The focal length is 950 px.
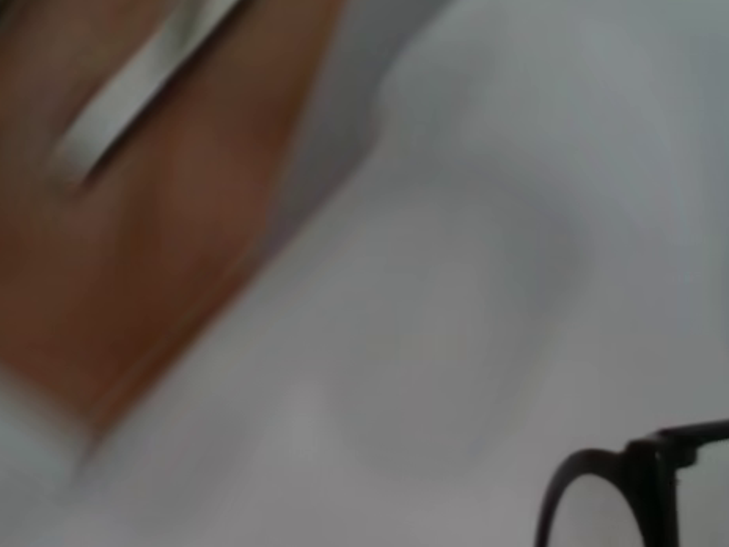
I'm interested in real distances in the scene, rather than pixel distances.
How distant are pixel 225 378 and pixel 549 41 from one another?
28.0 centimetres

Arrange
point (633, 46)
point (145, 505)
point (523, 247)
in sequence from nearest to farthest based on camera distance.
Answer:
point (145, 505) → point (523, 247) → point (633, 46)

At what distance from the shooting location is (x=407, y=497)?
351mm

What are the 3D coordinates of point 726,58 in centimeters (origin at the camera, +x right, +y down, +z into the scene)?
(21.7, -12.8, 57.8)

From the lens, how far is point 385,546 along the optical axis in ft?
1.126

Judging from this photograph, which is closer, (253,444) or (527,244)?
(253,444)

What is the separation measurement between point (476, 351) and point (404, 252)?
5.4 centimetres

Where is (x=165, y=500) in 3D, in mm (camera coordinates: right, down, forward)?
(-69, 79, 328)

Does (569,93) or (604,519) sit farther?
(569,93)

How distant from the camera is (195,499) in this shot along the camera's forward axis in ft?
1.089

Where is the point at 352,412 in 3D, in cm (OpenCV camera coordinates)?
(-0.5, 5.4, 36.4)

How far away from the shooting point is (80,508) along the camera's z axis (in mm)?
318

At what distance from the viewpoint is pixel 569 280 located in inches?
16.81

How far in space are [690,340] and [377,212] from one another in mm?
155

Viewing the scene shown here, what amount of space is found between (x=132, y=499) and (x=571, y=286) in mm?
211

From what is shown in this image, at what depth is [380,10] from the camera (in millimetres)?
496

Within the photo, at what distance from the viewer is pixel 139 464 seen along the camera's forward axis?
33.3 cm

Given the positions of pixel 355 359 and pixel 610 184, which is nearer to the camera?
pixel 355 359

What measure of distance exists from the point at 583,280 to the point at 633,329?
3.1cm

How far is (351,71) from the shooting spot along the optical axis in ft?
1.511

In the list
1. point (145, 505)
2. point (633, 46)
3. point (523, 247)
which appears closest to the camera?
point (145, 505)

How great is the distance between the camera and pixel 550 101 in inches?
19.57

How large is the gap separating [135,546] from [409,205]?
18.9cm
